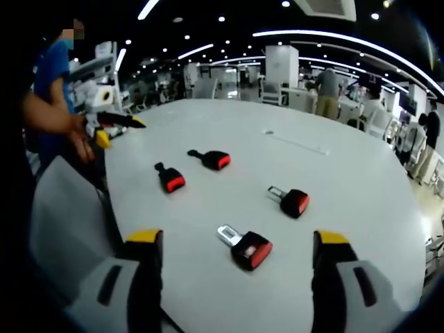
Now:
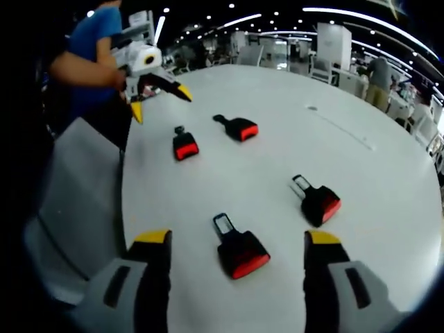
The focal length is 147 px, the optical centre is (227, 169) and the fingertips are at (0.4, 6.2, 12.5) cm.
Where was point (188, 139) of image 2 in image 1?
[172, 173]
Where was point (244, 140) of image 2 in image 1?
[221, 168]
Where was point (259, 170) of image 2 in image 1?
[239, 189]
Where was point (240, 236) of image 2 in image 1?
[245, 236]
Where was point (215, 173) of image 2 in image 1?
[205, 197]
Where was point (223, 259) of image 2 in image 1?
[235, 257]
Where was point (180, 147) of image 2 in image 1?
[169, 181]
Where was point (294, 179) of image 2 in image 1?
[269, 190]
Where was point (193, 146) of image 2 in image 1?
[180, 178]
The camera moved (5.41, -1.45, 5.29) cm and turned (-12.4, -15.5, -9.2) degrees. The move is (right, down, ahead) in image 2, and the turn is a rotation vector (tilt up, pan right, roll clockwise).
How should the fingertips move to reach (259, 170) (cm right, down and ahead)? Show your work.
In image 1: (239, 189)
Lens distortion: small
Without the rotation = (239, 189) rotated by (12.4, 15.5, 9.2) degrees = (280, 162)
Parallax in x = 280 - 259 = 21 px
Pixels from centre = 280 - 227 = 53 px
Depth = (focal length * move right - pixels from centre * move ahead) / parallax = (147 * 5.41 - 53 * 5.29) / 21 = (795.27 - 280.37) / 21 = 514.9 / 21 = 24.5 cm
Right of the camera = (x - centre x) * depth / focal length = (259 - 227) * 24.5 / 147 = 5.3 cm
Down from the camera = (y - centre y) * depth / focal length = (170 - 169) * 24.5 / 147 = 0.2 cm
From the fingertips = (right, down, depth) - fingertips = (5.3, 0.2, 24.5) - (0.4, 6.2, 12.5) = (4.9, -6.0, 12.0) cm
Is that point where the fingertips would close? no
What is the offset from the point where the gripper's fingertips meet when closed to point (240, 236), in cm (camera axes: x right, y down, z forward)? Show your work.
In image 1: (245, 236)
Lens distortion: small
Without the rotation = (245, 236) rotated by (12.4, 15.5, 9.2) degrees = (276, 208)
Parallax in x = 276 - 240 = 36 px
Pixels from centre = 276 - 227 = 49 px
Depth = (focal length * move right - pixels from centre * move ahead) / parallax = (147 * 5.41 - 49 * 5.29) / 36 = (795.27 - 259.21) / 36 = 536.06 / 36 = 14.9 cm
Right of the camera ~ 1.4 cm
Down from the camera ~ 7.4 cm
From the fingertips = (right, down, depth) - fingertips = (1.4, 7.4, 14.9) - (0.4, 6.2, 12.5) = (1.0, 1.2, 2.4) cm
Is that point where the fingertips would close? no
